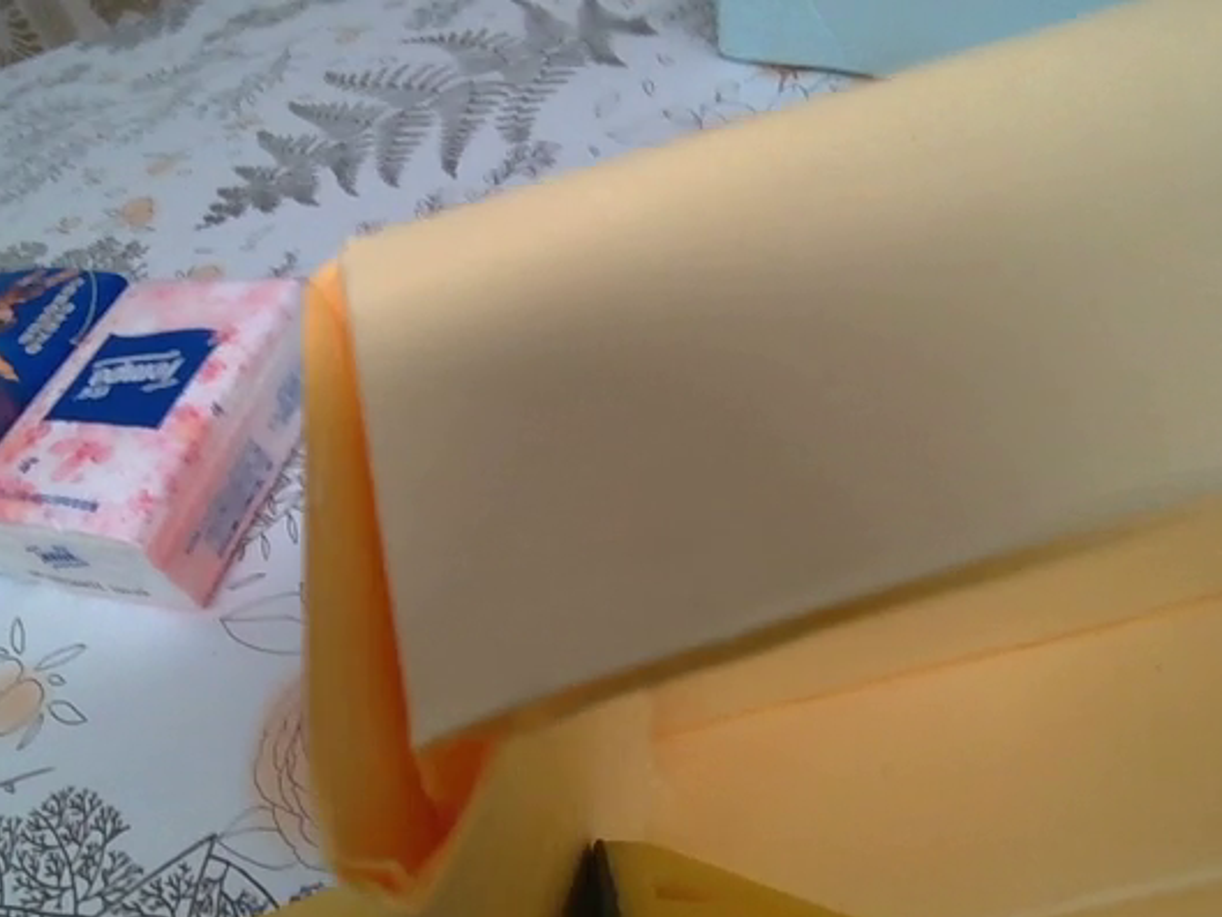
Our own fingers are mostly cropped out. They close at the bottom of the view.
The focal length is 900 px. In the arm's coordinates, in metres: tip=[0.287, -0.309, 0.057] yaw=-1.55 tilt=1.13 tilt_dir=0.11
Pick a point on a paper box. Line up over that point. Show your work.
Paper box: pixel (823, 393)
Spot straight below the gripper: (547, 885)
Offset right in the picture ≈ 0.027 m
Offset up in the picture ≈ 0.010 m
Picture right, in the arm's axes = (cos(yaw), sin(yaw)) = (cos(-1.55), sin(-1.55)) = (0.021, -1.000)
Picture up, in the arm's axes = (-sin(yaw), cos(yaw)) = (1.000, 0.021)
Move = offset right × picture right + offset up × picture up = 0.027 × (0.021, -1.000) + 0.010 × (1.000, 0.021) = (0.011, -0.027) m
New position = tip + move = (0.287, -0.309) + (0.011, -0.027) = (0.298, -0.336) m
Distance to move = √(0.011² + (-0.027)²) = 0.029 m
Lined up before the move (within 0.02 m)? 0.029 ≥ 0.02, so no
